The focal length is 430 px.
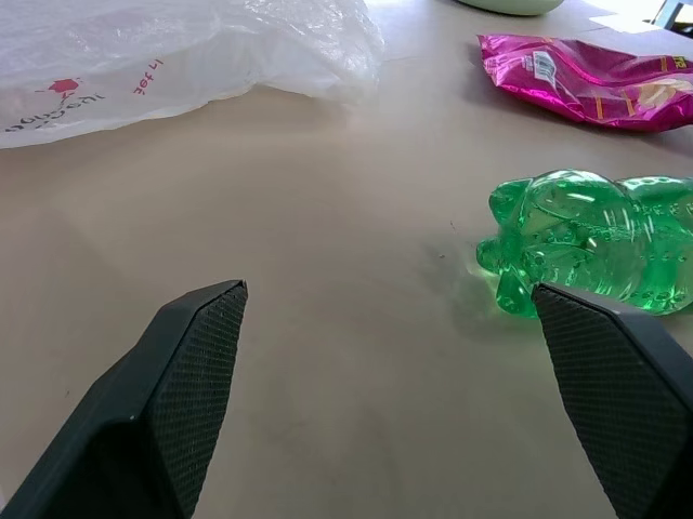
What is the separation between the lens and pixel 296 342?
140 millimetres

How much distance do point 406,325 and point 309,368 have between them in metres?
0.041

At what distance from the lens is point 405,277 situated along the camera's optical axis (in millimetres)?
174

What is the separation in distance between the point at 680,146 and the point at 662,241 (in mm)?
207

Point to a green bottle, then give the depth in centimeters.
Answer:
[590, 254], 14.7 centimeters

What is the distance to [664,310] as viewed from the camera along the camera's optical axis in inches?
6.38

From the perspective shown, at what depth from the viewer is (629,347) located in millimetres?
68

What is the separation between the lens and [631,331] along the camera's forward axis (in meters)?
0.069

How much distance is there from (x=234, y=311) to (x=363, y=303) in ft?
0.236

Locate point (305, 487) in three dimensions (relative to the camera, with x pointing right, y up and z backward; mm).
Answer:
(-10, -57, -106)

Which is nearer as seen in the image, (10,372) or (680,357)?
(680,357)

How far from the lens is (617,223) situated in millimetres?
147

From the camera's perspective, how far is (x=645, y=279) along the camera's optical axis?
0.507ft

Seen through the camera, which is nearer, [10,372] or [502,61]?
[10,372]

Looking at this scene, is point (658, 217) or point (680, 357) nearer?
point (680, 357)

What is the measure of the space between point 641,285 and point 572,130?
0.182 meters

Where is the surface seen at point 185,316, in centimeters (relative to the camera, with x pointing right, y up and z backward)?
(-2.8, -1.0, -7.5)

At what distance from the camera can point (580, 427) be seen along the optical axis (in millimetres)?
81

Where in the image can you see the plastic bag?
(161, 55)
